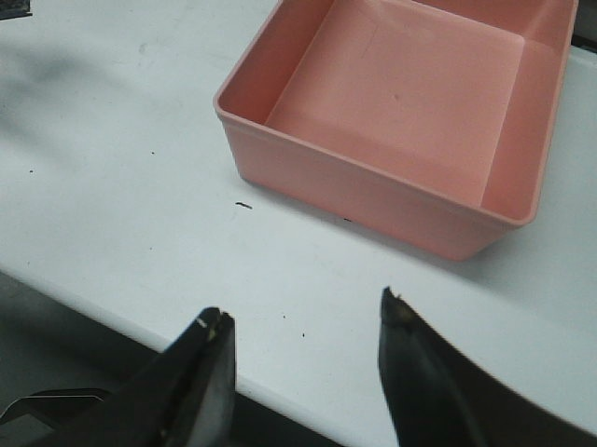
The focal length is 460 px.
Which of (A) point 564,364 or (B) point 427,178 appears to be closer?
(A) point 564,364

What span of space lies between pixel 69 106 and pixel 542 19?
48.7 cm

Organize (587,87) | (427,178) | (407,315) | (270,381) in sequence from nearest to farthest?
(407,315) < (270,381) < (427,178) < (587,87)

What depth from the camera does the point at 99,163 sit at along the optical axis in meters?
0.42

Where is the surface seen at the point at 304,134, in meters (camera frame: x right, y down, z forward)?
(0.009, -0.076, 0.447)

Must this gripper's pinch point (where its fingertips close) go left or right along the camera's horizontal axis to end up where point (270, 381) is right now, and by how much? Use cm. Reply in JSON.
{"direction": "left", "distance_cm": 2.2}

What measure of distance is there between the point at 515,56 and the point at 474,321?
12.04 inches

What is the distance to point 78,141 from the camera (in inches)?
17.10

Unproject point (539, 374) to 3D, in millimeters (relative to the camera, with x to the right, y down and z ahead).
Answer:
(188, 125, 357)

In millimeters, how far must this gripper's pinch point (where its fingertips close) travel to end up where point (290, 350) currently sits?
252

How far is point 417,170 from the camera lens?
434 mm

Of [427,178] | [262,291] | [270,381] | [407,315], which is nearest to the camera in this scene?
[407,315]

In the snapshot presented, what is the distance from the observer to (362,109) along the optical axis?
463 mm

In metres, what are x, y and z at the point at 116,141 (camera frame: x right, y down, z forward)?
(-0.170, -0.068, 0.436)

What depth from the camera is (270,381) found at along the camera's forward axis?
13.64 inches

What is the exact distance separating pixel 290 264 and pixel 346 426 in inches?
5.13

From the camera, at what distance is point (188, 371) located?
0.268ft

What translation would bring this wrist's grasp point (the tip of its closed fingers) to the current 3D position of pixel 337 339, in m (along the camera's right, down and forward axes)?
(0.030, 0.068, 0.246)

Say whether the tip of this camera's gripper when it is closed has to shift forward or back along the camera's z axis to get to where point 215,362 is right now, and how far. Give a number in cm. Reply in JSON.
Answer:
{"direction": "back", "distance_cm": 2.2}

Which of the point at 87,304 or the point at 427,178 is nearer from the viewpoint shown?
the point at 87,304

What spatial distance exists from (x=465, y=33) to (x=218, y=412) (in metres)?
0.53

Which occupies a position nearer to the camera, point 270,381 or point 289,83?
point 270,381

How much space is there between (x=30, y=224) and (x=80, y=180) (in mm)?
56

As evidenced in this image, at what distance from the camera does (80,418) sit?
69 millimetres

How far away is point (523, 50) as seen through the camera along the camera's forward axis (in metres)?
0.51

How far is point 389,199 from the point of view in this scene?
0.34m

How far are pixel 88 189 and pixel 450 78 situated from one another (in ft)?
1.23
